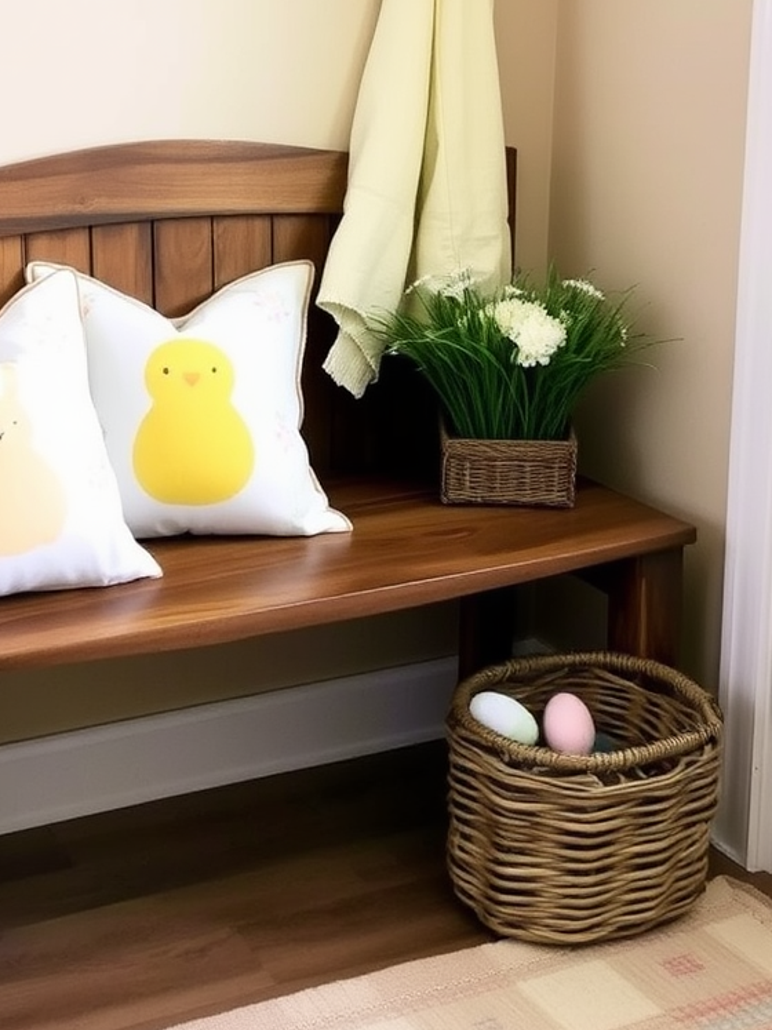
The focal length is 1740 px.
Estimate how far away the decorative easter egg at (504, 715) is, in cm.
230.3
